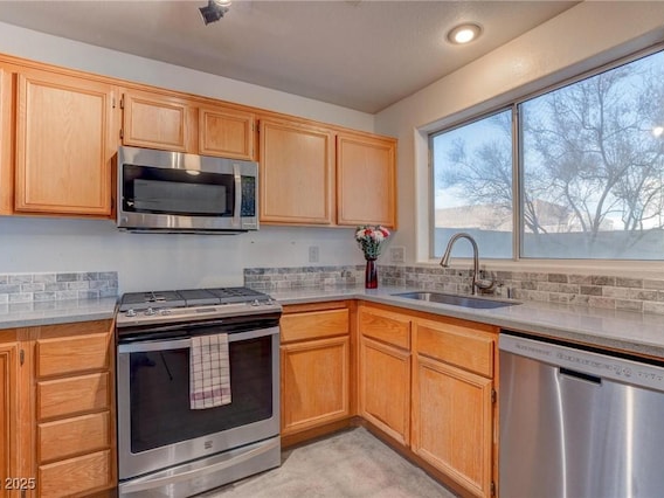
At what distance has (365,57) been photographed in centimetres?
231

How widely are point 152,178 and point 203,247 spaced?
0.64 metres

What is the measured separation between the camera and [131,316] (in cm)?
172

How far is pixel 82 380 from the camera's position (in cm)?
169

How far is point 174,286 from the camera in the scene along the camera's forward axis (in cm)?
245

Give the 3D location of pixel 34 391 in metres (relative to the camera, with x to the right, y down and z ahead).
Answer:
(-1.27, 0.61, 1.62)

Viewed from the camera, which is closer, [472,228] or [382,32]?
[382,32]

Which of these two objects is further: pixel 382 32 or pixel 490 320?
pixel 382 32

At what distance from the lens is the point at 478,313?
5.26 feet

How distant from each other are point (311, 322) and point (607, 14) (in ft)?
7.16

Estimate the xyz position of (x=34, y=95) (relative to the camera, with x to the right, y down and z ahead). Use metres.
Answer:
(-1.46, -0.76, 1.86)

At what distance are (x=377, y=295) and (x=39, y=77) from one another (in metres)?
2.13

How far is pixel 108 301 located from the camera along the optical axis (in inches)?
83.0

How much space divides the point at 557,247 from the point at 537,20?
1224mm

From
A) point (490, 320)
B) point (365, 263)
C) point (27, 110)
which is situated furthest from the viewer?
point (365, 263)

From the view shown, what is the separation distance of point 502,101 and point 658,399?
181 centimetres

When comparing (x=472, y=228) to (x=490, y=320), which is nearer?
(x=490, y=320)

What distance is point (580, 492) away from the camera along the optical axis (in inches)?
49.3

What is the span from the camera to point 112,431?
5.71ft

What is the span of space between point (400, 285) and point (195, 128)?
184 centimetres

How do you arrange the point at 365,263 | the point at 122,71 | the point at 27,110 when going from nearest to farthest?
the point at 27,110 → the point at 122,71 → the point at 365,263

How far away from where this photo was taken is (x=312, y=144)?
2.63 meters

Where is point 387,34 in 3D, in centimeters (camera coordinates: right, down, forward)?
(31, -121, 206)
